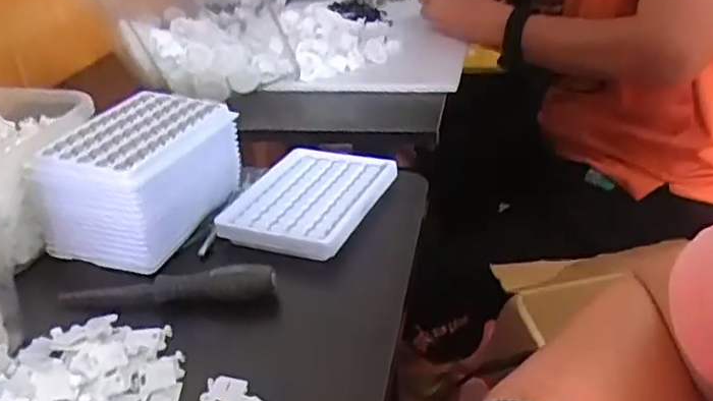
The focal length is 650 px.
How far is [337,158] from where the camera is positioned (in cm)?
55.9

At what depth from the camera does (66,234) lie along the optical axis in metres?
0.481

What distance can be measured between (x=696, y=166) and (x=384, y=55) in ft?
1.358

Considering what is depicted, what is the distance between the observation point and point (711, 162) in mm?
813

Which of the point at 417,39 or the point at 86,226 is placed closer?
the point at 86,226

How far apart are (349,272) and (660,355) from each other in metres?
0.243

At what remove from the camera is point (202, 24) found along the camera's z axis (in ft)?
2.813

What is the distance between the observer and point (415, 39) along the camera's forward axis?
85.7 centimetres

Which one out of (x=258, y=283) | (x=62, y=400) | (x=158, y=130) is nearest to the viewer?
(x=62, y=400)

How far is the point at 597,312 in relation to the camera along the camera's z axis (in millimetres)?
327

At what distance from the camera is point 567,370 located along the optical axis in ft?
0.954

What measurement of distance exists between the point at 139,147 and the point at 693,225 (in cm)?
70.9

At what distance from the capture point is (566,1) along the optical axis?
1.018 metres

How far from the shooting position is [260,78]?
0.714 meters

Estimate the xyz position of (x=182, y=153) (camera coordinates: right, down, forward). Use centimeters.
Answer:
(-12.3, -3.4, 46.9)

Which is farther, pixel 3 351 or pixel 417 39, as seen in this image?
pixel 417 39

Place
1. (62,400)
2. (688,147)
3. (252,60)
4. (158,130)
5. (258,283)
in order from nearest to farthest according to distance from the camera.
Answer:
(62,400) → (258,283) → (158,130) → (252,60) → (688,147)

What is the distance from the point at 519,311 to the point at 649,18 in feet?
1.137

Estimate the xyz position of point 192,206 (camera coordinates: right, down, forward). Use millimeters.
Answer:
(-119, 4, 479)

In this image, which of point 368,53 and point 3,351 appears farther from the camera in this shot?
point 368,53

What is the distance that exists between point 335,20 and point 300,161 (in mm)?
323

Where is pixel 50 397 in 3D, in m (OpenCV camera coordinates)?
(-0.163, 0.105, 0.352)

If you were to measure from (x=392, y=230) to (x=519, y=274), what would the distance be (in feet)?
0.938
